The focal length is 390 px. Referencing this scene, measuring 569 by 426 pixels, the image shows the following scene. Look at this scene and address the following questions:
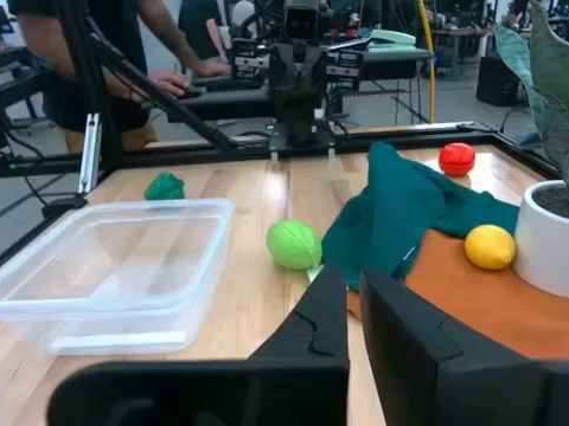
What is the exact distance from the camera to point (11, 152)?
0.818 m

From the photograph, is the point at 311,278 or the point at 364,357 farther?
the point at 311,278

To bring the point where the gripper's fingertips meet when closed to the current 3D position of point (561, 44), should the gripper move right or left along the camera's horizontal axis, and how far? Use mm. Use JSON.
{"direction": "right", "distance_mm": 160}

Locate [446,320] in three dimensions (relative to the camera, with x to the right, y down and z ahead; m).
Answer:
(0.031, 0.020, 0.071)

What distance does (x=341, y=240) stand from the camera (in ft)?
1.411

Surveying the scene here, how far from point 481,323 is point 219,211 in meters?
0.257

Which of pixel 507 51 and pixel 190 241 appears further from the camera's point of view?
pixel 190 241

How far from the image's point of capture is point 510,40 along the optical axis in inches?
13.02

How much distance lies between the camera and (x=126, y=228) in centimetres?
44.0

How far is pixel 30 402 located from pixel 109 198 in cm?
40.1

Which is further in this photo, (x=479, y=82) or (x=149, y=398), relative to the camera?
(x=479, y=82)

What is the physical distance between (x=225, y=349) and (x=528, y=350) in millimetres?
227

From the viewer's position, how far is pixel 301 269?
394mm

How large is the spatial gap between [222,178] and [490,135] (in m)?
0.518

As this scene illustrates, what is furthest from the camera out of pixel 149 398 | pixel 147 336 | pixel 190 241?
pixel 190 241

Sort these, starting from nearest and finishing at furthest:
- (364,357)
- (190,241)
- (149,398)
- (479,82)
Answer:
1. (149,398)
2. (364,357)
3. (190,241)
4. (479,82)

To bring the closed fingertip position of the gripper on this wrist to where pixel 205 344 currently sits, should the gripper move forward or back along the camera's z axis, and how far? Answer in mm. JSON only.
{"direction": "forward", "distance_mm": 210}

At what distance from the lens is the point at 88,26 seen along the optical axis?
65.1 cm

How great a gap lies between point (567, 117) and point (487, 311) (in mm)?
157

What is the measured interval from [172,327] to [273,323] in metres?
0.083

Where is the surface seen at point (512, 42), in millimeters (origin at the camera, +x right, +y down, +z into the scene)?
(205, -154, 330)

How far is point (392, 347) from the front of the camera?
7.3 cm

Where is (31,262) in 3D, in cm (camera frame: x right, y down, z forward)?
(-21.4, 4.2, 33.7)

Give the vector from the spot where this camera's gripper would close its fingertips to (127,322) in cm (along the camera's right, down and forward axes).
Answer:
(-14.1, 6.8, 20.2)

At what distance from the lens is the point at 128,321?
1.011 ft

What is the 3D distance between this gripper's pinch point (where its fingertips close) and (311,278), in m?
0.275

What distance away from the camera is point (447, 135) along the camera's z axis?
2.428 feet
